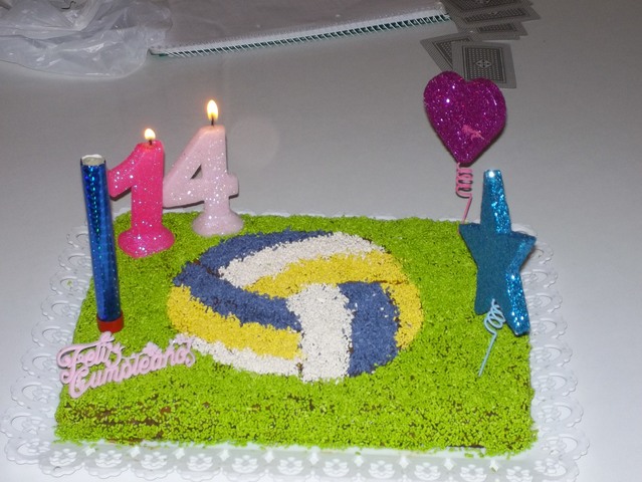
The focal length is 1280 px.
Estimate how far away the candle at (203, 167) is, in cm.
101.2
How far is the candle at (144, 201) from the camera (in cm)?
99.7
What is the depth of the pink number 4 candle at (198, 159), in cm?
101.2
